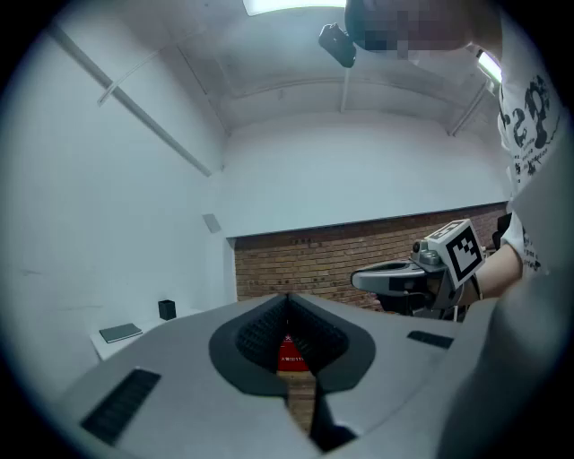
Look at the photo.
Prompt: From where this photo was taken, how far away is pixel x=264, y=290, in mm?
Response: Approx. 1461 millimetres.

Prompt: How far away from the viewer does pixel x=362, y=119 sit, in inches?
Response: Approx. 64.9 inches.

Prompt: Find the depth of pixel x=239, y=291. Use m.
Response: Approx. 1.485 metres.

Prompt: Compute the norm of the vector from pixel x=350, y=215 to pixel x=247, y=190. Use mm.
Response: Approx. 1223 millimetres.

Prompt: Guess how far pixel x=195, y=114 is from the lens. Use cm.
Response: Approx. 109.2 centimetres.

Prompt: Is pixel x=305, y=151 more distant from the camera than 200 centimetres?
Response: No.

